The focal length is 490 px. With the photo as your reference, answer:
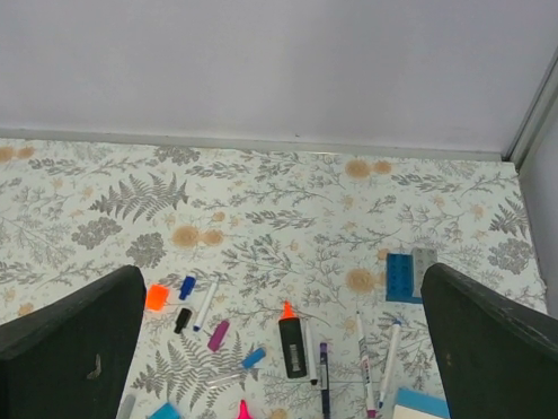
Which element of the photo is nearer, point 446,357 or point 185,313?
point 446,357

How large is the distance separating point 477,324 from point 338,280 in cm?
57.2

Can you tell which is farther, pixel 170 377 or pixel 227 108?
pixel 227 108

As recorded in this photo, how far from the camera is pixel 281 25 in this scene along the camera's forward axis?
667mm

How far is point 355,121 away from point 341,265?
249 millimetres

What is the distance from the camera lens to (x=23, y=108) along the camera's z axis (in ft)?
2.79

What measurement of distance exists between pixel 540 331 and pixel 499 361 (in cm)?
1.1

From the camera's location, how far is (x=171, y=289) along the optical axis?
677mm

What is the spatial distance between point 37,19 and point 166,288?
42.7cm

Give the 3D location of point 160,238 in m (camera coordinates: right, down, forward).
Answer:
(-0.176, 0.044, 0.728)

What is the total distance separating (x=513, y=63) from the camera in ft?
2.21

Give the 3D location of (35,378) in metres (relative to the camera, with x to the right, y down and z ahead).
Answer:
(-0.043, 0.030, 0.085)

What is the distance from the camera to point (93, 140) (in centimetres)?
85.9

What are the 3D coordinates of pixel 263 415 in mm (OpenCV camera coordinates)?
(-19, 242, 572)

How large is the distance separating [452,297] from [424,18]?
600 millimetres

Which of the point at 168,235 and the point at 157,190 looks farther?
the point at 157,190

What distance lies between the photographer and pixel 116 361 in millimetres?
124

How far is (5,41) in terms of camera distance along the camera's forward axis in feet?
2.43

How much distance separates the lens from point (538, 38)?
2.106 ft

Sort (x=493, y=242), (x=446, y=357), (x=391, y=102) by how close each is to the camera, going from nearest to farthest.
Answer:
1. (x=446, y=357)
2. (x=493, y=242)
3. (x=391, y=102)

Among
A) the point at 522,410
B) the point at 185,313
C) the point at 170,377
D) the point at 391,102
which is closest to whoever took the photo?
the point at 522,410

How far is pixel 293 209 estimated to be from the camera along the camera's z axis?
749 mm
